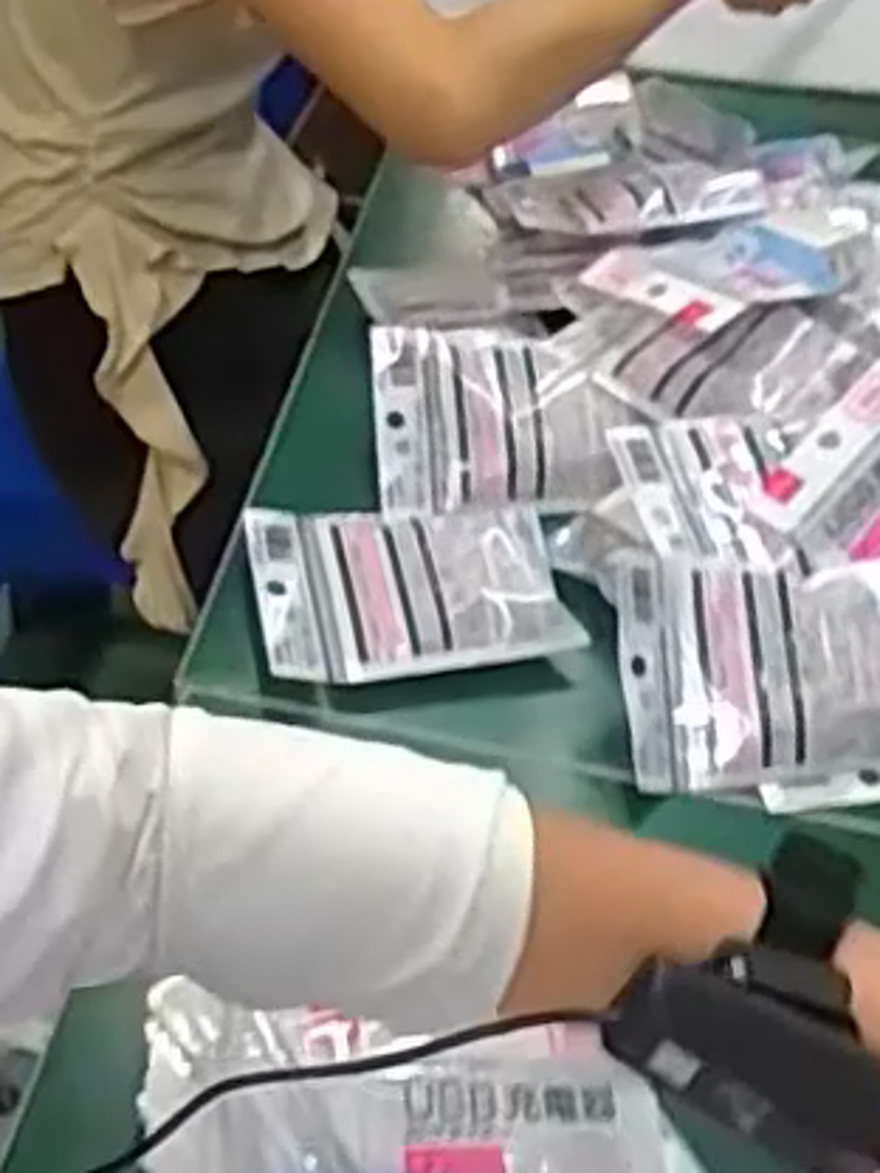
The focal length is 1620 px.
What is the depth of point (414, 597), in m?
0.681
